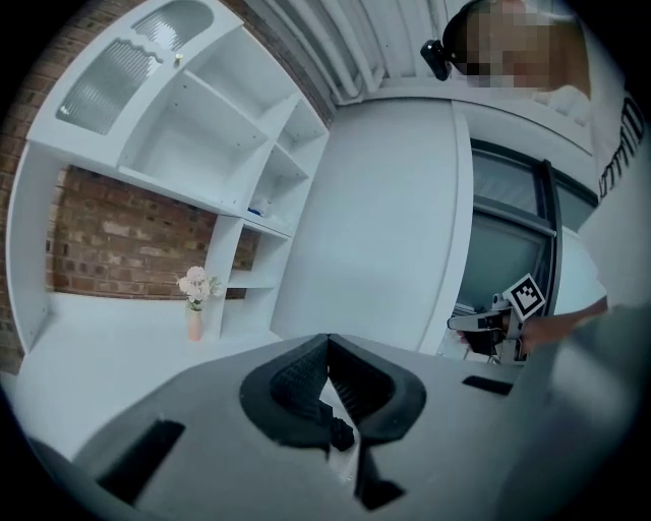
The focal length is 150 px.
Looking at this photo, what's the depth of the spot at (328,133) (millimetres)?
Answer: The depth is 732 mm.
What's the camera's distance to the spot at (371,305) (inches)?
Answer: Looks like 32.9 in.
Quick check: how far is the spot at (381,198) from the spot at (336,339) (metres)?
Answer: Just about 0.963 m.
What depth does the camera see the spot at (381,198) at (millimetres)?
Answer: That's 884 mm.
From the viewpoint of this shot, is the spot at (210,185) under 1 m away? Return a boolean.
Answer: True
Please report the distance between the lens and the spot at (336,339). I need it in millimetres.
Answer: Roughly 97 mm from the viewpoint.
